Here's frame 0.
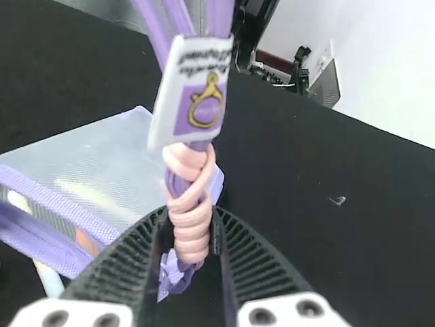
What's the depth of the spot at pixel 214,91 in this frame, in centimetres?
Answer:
Around 9.0 cm.
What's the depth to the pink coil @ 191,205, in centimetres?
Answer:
Around 11.1 cm.
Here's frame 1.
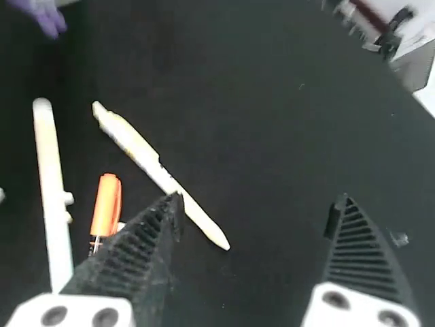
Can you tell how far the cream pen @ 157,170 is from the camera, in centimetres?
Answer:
Around 23.4 cm.
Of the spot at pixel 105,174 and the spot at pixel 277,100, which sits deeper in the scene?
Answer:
The spot at pixel 277,100.
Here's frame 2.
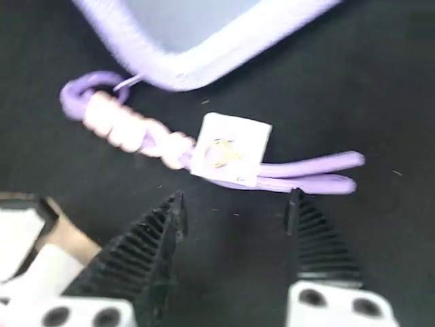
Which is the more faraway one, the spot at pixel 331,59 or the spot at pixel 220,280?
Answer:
The spot at pixel 220,280.
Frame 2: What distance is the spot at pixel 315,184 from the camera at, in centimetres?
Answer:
Around 15.8 cm.
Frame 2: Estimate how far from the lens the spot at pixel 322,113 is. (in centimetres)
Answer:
Around 15.0 cm.
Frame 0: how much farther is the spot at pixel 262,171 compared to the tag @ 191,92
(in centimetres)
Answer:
Around 26.4 cm.
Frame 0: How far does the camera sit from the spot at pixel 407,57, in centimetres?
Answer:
Around 85.0 cm.
